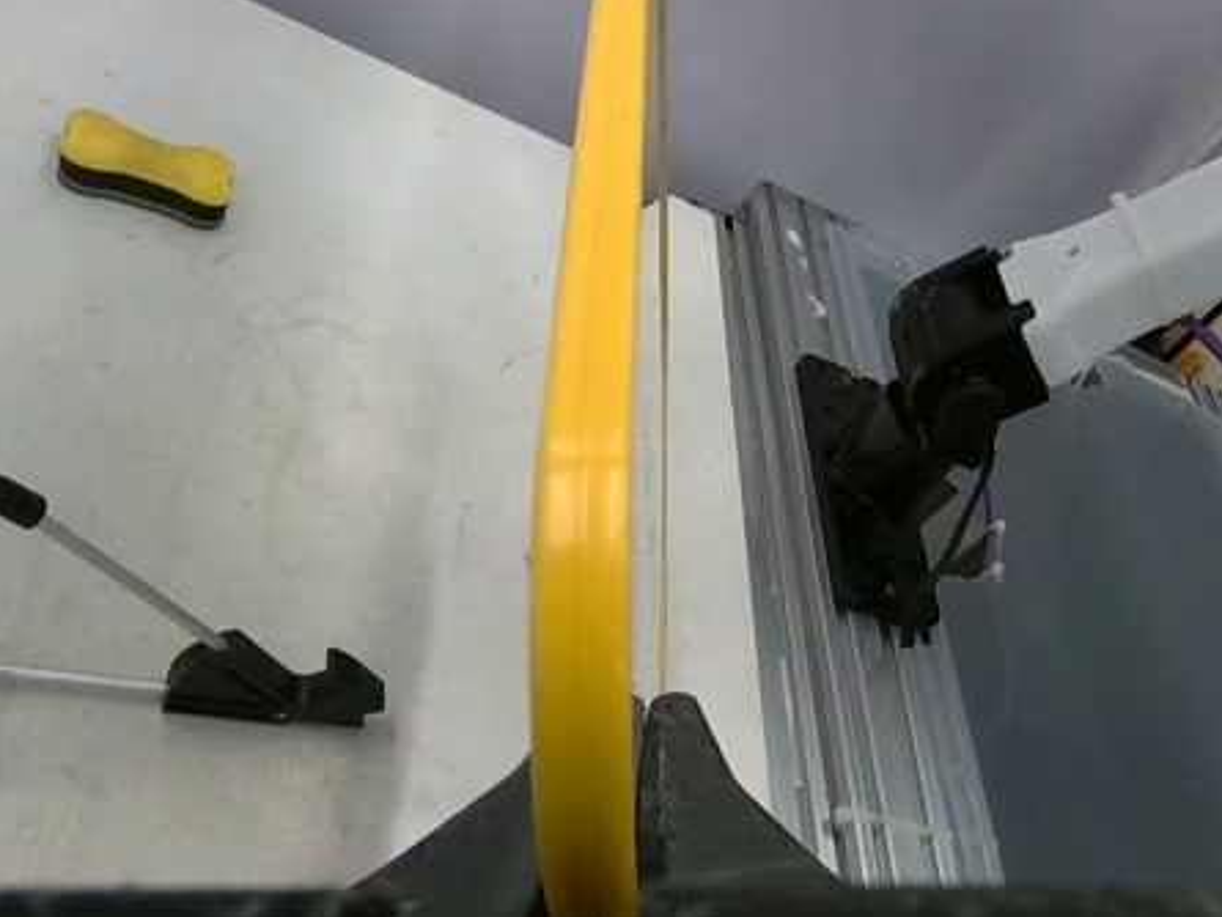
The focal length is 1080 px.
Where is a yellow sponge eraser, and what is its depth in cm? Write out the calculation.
Position in the image: (144, 163)
Edge pixels: (133, 204), (155, 139)
Size in the image = sqrt((155 - 133)^2 + (204 - 139)^2) = 69 px
True size: about 3.3 cm
Depth = focal length * true size / size in the image = 1080 * 3.3 / 69 = 51.7 cm
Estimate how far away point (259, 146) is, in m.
0.564
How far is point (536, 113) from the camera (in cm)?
74.9
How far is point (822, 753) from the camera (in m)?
0.525
